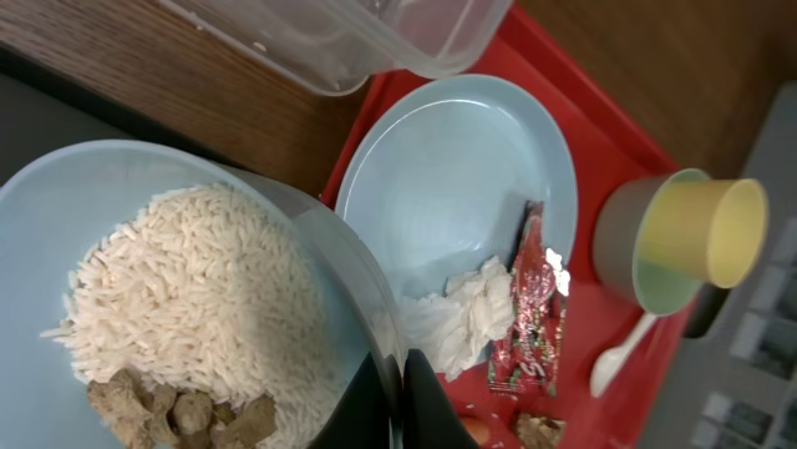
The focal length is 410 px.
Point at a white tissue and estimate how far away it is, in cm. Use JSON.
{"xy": [452, 323], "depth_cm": 25.4}
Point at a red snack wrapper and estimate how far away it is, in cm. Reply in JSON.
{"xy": [524, 359], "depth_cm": 28.1}
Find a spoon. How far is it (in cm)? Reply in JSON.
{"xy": [613, 359], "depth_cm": 36.9}
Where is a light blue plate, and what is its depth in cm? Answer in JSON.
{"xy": [463, 155], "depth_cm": 26.0}
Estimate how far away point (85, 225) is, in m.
0.111
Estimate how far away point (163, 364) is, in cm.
11.6
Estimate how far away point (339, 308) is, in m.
0.115
